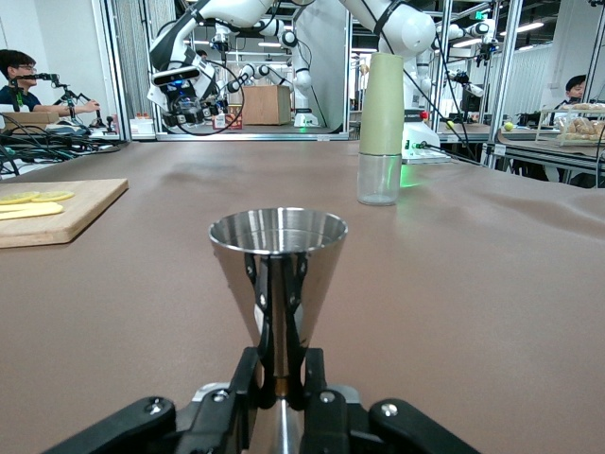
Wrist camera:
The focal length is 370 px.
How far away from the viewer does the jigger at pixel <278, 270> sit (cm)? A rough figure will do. 10
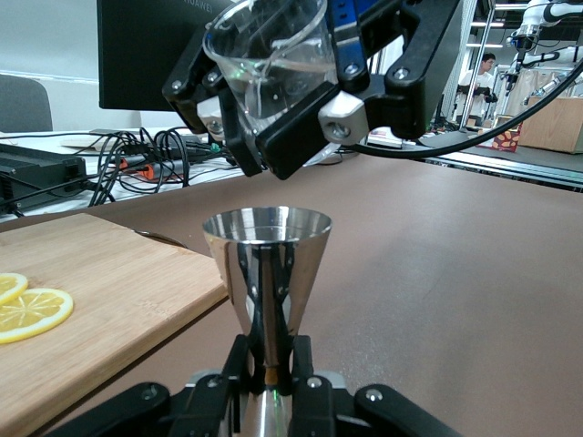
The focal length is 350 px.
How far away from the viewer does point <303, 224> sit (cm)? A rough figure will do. 15
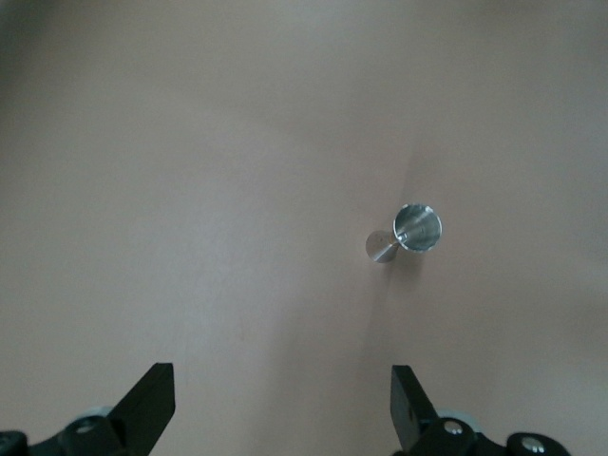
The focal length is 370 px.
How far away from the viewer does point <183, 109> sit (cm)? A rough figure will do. 47
